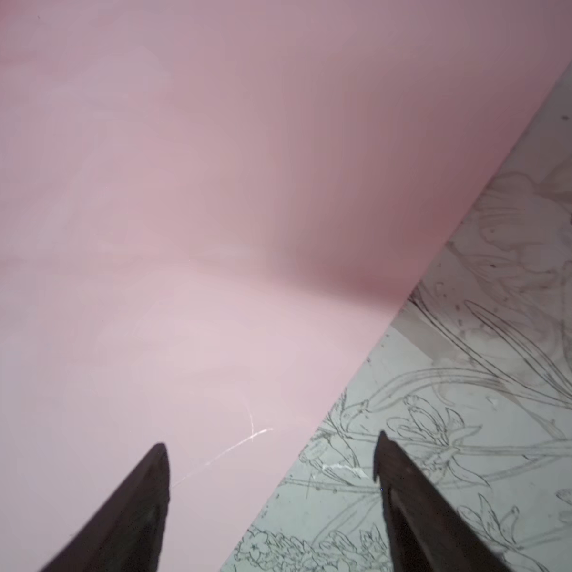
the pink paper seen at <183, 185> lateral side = left
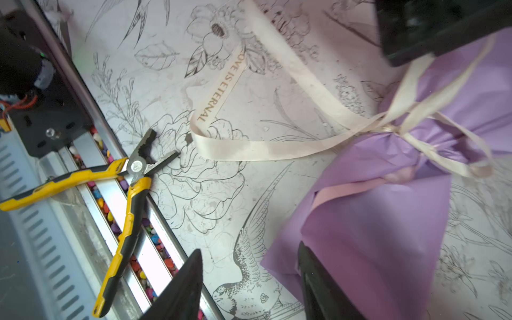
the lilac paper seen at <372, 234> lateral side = right
